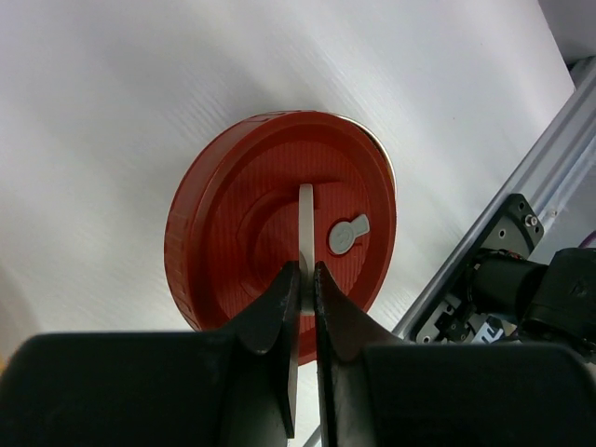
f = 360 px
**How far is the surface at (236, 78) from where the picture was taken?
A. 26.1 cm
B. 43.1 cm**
A

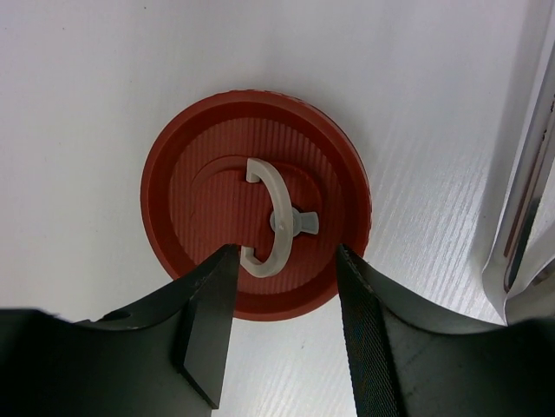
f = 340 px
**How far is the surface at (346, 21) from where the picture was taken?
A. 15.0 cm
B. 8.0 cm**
A

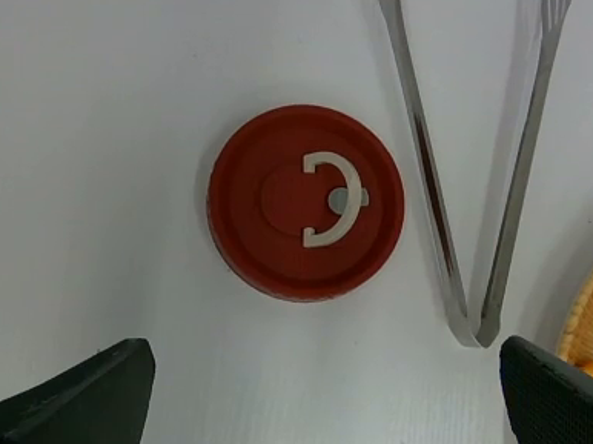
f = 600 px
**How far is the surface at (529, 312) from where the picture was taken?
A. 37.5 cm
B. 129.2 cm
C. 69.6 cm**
A

